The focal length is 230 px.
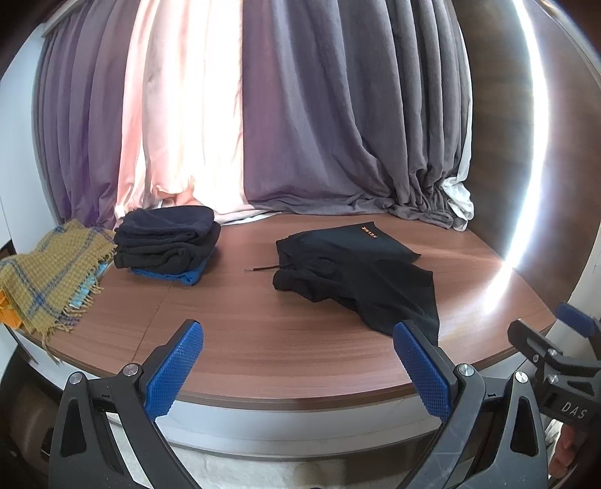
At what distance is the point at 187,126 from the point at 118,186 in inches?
14.12

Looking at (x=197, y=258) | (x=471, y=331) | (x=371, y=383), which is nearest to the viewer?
(x=371, y=383)

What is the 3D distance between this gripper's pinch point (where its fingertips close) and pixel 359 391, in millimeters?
220

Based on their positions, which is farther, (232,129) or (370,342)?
(232,129)

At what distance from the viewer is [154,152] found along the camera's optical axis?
0.53 meters

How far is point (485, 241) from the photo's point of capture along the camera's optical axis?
23.35 inches

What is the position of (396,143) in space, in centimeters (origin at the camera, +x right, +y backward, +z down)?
(29.4, -58.8, -33.7)

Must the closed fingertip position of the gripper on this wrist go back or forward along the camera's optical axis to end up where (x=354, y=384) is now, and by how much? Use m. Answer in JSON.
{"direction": "forward", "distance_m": 0.147}

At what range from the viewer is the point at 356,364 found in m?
0.30

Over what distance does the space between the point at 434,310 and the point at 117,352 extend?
0.61 m

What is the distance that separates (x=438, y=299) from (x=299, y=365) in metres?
0.31

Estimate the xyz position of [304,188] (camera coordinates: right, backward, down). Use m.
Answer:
(0.018, -0.737, -0.222)

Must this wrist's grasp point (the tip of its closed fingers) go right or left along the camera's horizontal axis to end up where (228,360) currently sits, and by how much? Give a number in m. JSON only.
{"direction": "left", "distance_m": 0.107}

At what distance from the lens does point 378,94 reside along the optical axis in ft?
1.74

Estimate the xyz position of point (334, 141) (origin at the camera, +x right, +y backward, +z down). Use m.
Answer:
(0.117, -0.675, -0.372)

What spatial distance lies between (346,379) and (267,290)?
0.24 meters

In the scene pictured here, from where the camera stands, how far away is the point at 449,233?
654 mm

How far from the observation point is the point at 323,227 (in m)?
0.70

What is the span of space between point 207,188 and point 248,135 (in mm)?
224

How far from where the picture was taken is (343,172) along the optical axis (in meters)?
0.75

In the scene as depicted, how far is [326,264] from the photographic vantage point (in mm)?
466

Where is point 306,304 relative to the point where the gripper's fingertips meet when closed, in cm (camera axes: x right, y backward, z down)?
(1.5, -29.0, 5.5)

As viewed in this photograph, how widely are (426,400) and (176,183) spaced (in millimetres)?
793

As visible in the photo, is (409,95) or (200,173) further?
(200,173)

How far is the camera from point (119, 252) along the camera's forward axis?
1.500 feet

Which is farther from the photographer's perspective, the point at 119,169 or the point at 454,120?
the point at 119,169

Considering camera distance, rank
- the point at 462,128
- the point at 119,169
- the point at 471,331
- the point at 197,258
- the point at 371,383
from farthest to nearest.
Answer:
the point at 119,169 → the point at 462,128 → the point at 197,258 → the point at 471,331 → the point at 371,383
